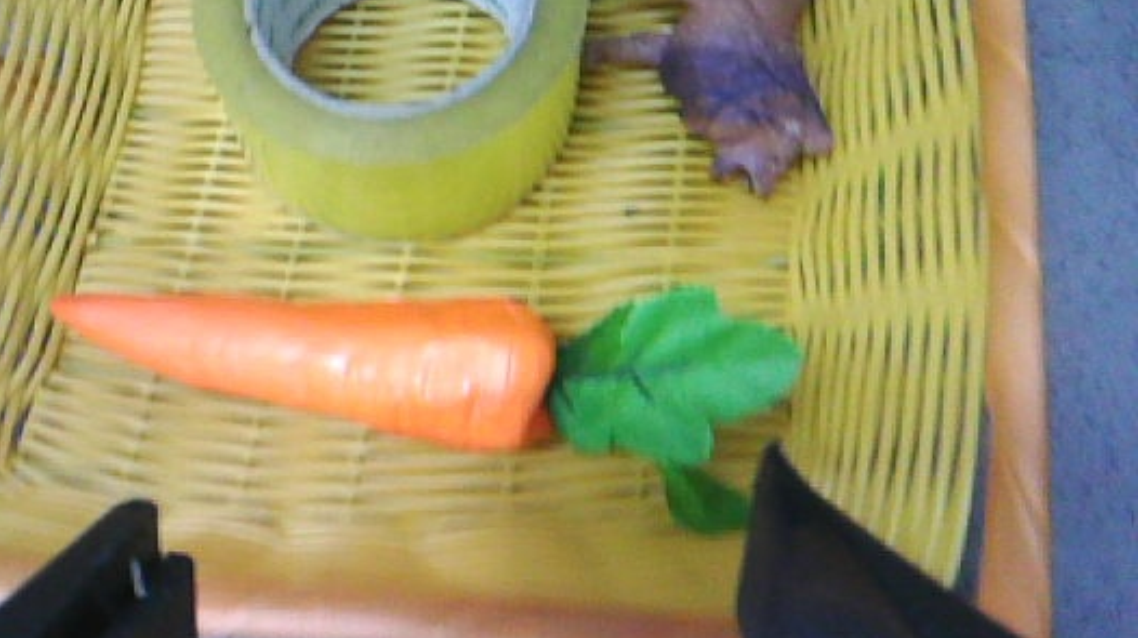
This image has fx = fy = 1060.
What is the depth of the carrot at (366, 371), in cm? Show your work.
Real size ≈ 10.8 cm
Opposite edges: (147, 368), (551, 375)
Size in pixels = √((551 - 147)² + (375 - 368)²) = 404 px
Distance = focal length · real size / size in pixels = 1060 · 10.8 / 404 = 28.3 cm
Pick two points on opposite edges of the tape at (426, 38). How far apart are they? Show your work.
Real size ≈ 10.5 cm
Opposite edges: (196, 23), (578, 49)
Size in pixels = √((578 - 196)² + (49 - 23)²) = 383 px
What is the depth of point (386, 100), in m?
0.34
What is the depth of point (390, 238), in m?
0.32
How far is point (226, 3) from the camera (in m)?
0.30
